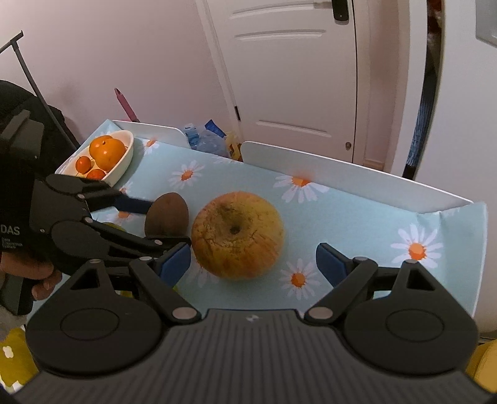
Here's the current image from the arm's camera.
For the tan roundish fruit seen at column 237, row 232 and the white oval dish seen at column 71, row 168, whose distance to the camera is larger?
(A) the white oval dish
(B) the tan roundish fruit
(A)
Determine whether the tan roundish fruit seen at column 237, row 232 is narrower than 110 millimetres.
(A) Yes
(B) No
(A)
